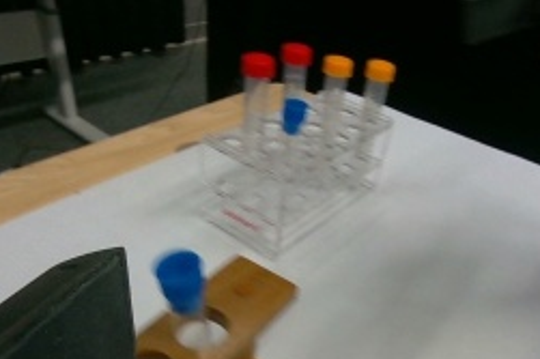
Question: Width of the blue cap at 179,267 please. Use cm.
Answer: 1.5

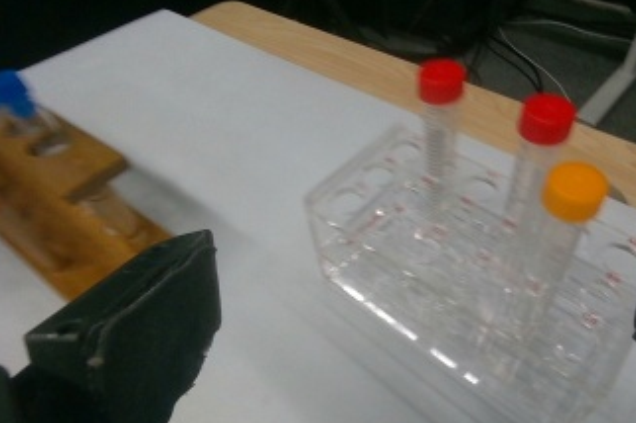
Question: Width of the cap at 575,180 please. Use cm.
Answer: 1.9

